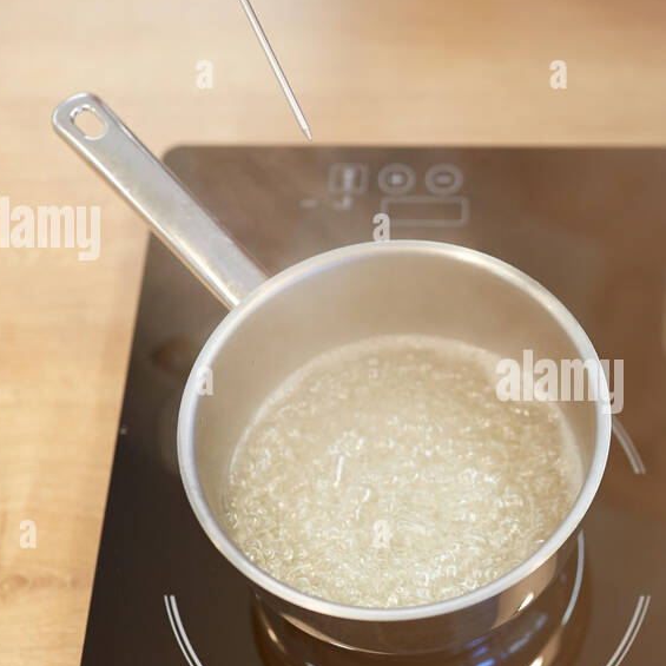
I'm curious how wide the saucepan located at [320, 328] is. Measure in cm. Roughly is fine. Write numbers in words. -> Seventeen centimetres.
